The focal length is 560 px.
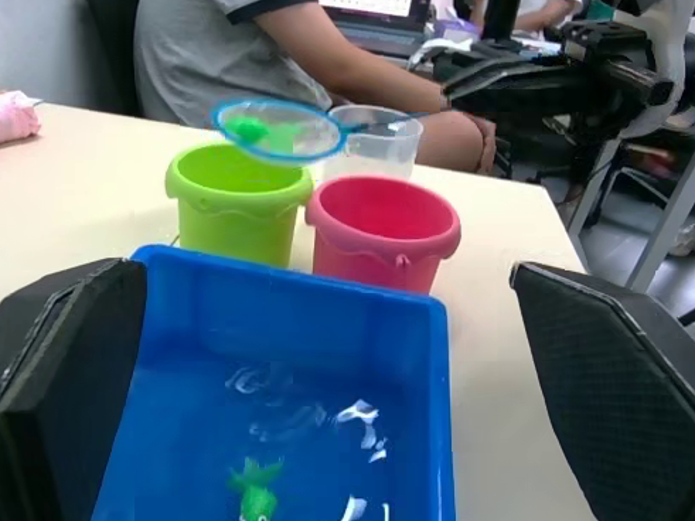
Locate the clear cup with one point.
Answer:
(375, 142)

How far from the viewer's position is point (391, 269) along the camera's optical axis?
1.304 feet

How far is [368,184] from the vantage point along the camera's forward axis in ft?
1.587

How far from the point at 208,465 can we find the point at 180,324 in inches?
4.11

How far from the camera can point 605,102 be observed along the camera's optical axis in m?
0.322

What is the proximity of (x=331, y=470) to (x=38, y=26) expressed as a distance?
840mm

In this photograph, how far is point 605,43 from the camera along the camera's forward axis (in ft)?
0.999

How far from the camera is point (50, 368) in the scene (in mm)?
61

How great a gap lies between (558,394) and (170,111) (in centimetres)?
105.3

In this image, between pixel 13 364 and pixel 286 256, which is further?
pixel 286 256

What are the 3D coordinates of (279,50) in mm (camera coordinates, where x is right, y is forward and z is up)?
(-124, 983, 376)

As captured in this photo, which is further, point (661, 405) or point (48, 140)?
point (48, 140)

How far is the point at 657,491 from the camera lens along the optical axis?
67 millimetres

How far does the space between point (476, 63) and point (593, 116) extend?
0.248ft

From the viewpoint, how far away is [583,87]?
316 mm

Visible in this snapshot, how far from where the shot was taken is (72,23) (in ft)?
2.895

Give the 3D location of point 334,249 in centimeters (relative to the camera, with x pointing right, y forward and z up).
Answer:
(-1.1, 41.2, 0.8)

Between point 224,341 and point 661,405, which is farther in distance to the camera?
point 224,341
